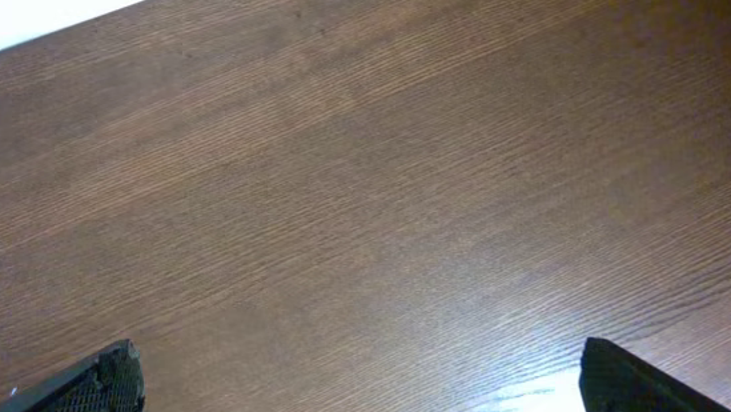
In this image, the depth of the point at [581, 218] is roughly 14.6 in.
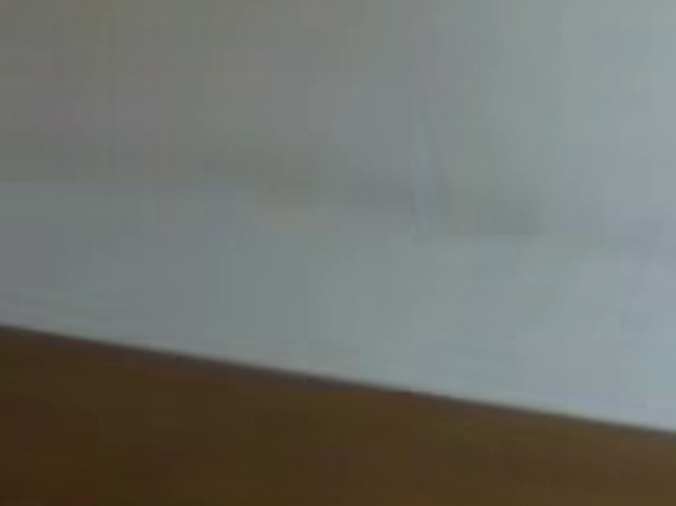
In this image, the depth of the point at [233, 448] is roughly 25.2 in.
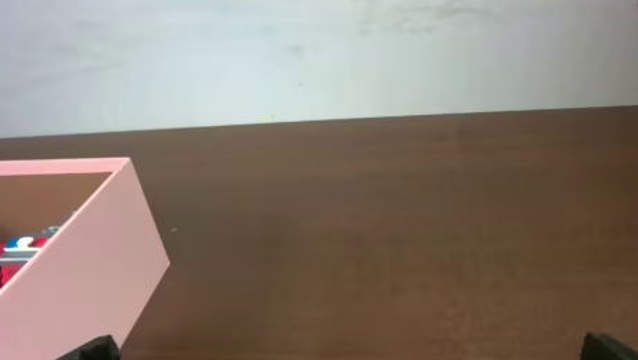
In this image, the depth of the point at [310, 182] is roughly 19.2 in.
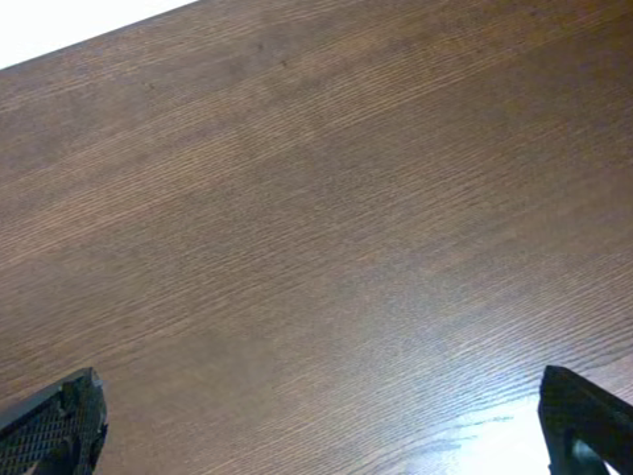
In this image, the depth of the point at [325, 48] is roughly 14.5 in.
